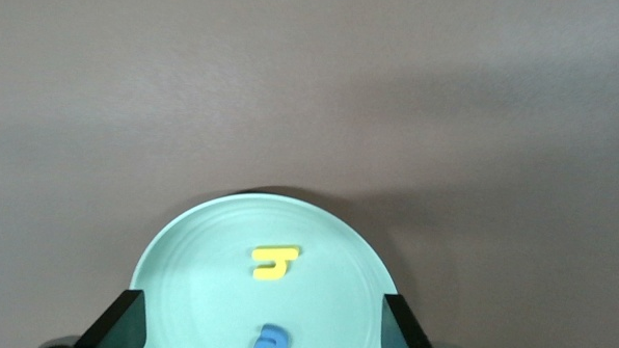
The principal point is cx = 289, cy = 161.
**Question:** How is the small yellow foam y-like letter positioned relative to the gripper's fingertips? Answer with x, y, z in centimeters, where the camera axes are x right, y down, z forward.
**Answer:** (0.2, 0.6, 12.8)

